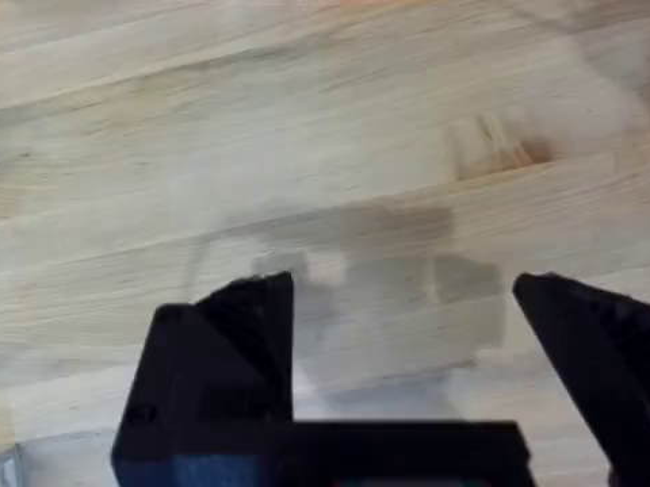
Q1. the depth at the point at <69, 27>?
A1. About 39.8 cm

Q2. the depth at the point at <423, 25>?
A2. About 39.1 cm

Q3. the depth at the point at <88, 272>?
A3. About 39.3 cm

